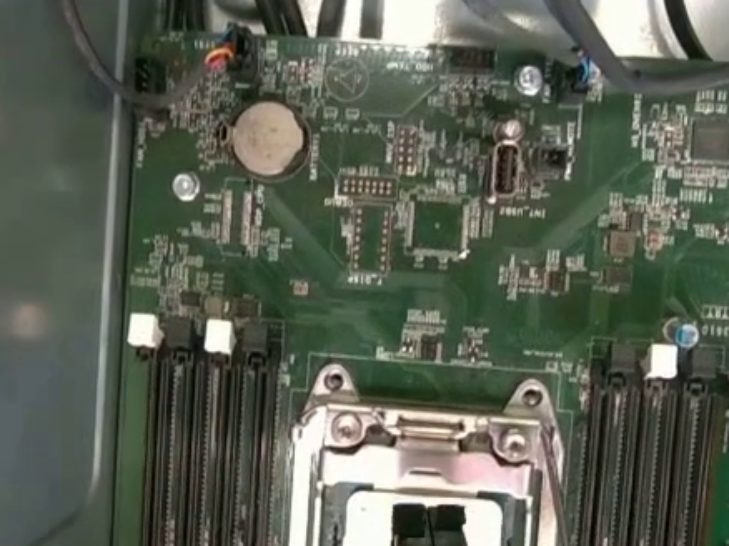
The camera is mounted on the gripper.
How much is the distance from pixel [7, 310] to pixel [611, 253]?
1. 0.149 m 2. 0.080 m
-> 1
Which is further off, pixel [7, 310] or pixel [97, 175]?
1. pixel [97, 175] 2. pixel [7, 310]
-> 1
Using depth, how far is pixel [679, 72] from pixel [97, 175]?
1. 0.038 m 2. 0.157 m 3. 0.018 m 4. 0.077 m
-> 2
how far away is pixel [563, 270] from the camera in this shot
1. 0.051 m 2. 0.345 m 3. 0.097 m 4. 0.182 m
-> 4
